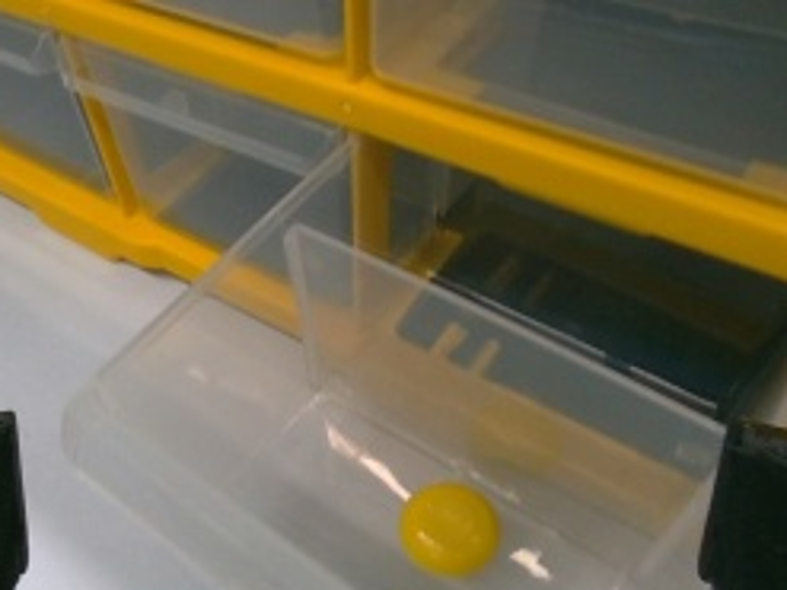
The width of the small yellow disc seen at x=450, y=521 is 1.1in.
